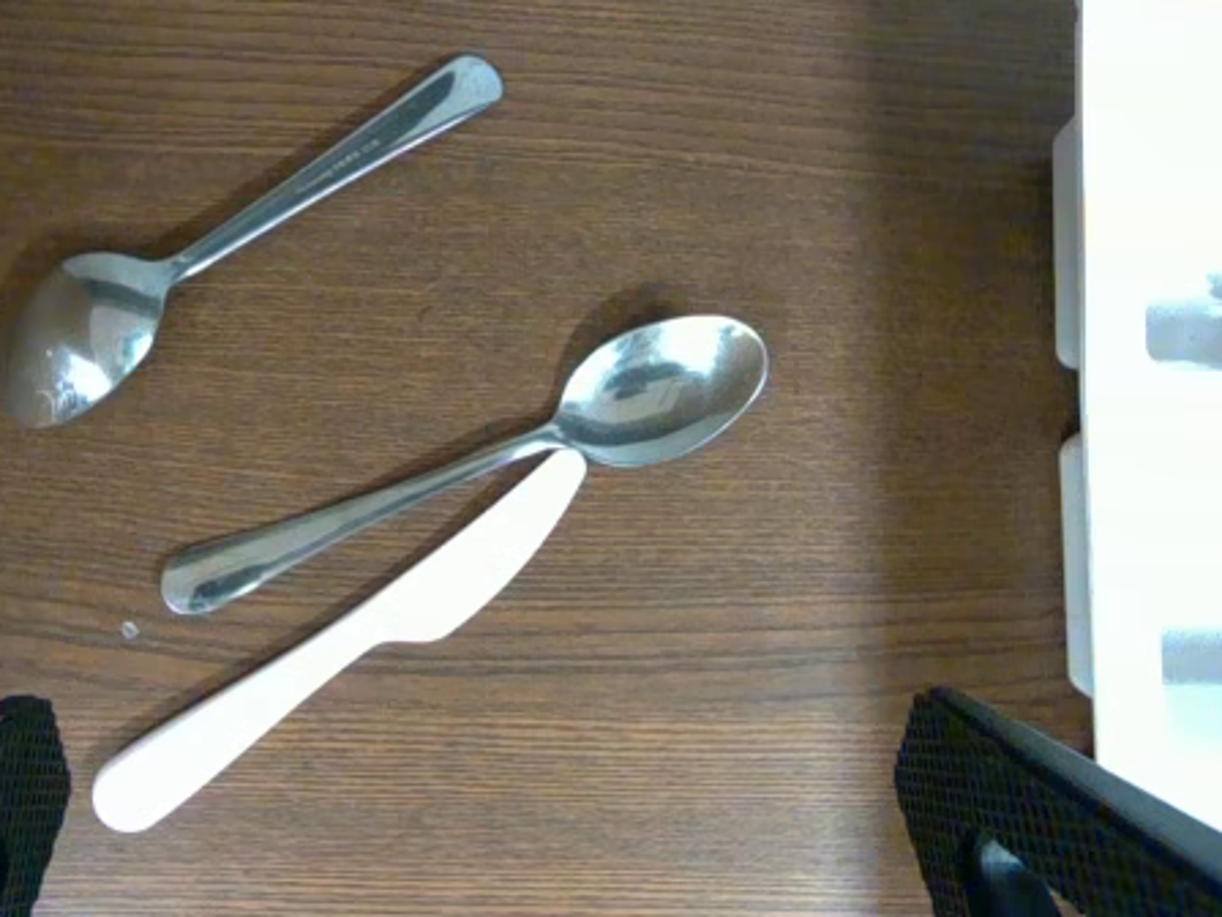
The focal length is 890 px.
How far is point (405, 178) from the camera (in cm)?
28.7
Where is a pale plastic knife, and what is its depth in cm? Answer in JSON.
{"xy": [415, 612], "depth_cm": 27.0}
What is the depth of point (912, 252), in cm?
29.1
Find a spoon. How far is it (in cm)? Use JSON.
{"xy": [669, 380], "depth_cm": 27.8}
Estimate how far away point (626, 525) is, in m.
0.278
